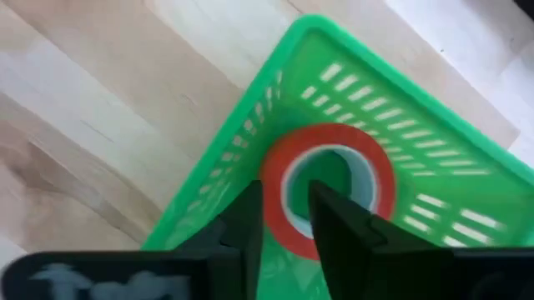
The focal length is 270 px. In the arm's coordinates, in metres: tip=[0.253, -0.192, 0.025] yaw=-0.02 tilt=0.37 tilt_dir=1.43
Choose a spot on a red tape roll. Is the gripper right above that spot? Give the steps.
Red tape roll: pixel (315, 136)
Where the gripper would land: (289, 192)
Gap right in the image ≈ 0.012 m
Gap up in the image ≈ 0.024 m
Image right, in the arm's axes = (cos(yaw), sin(yaw)) = (cos(-0.02), sin(-0.02)) = (1.000, -0.020)
Image up, in the arm's axes = (-sin(yaw), cos(yaw)) = (0.020, 1.000)
Move = gap right × image right + gap up × image up = 0.012 × (1.000, -0.020) + 0.024 × (0.020, 1.000) = (0.012, 0.024) m
Target = tip + move = (0.253, -0.192) + (0.012, 0.024) = (0.265, -0.168) m
Distance to move = √(0.012² + 0.024²) = 0.027 m
Lined up (within 0.02 m)? 0.027 ≥ 0.02, so no
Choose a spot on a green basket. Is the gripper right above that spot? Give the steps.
Green basket: pixel (323, 82)
Where the gripper would land: (289, 192)
Gap right in the image ≈ 0.013 m
Gap up in the image ≈ 0.046 m
Image right, in the arm's axes = (cos(yaw), sin(yaw)) = (cos(-0.02), sin(-0.02)) = (1.000, -0.020)
Image up, in the arm's axes = (-sin(yaw), cos(yaw)) = (0.020, 1.000)
Move = gap right × image right + gap up × image up = 0.013 × (1.000, -0.020) + 0.046 × (0.020, 1.000) = (0.014, 0.046) m
Target = tip + move = (0.253, -0.192) + (0.014, 0.046) = (0.267, -0.146) m
Distance to move = √(0.014² + 0.046²) = 0.048 m
Lined up (within 0.02 m)? 0.048 ≥ 0.02, so no
